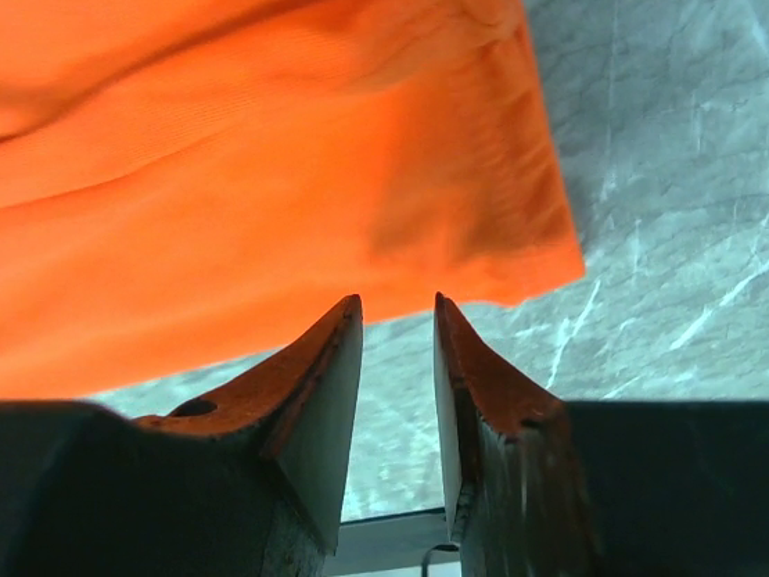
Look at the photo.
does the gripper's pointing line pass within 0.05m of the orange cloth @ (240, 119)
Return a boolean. false
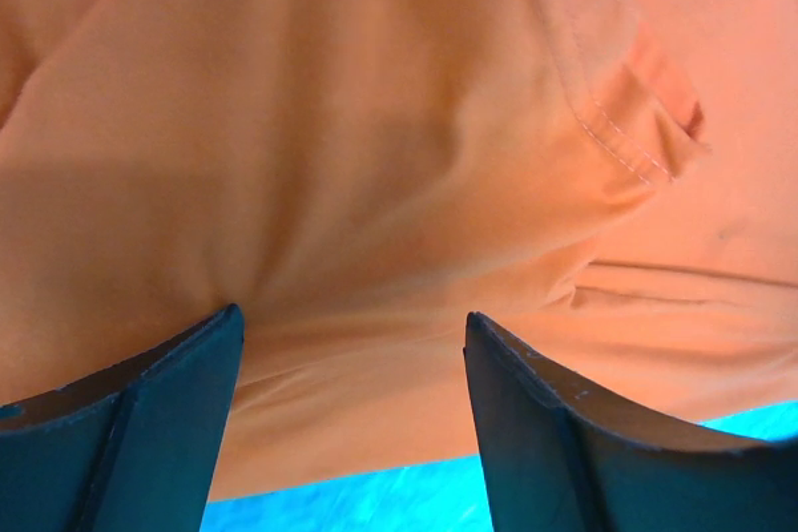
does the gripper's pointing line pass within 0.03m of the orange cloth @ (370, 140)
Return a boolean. false
